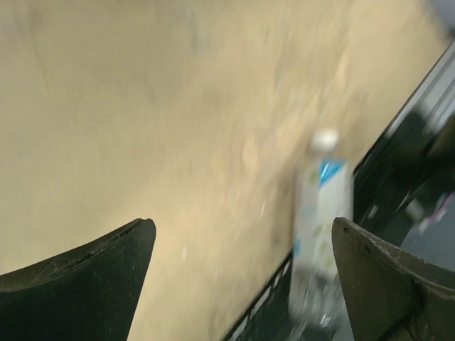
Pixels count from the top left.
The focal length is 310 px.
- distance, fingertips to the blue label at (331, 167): 9.1 inches
